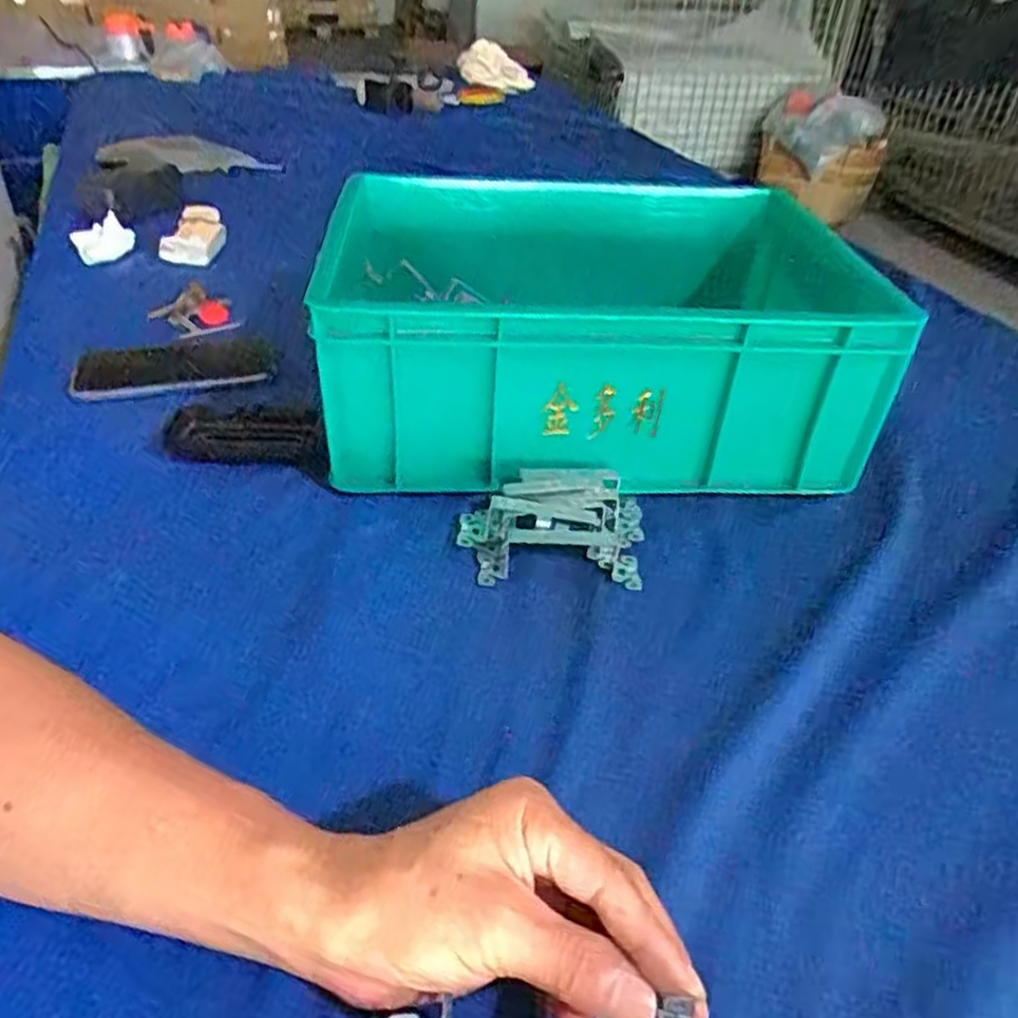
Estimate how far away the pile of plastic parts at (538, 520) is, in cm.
54.1
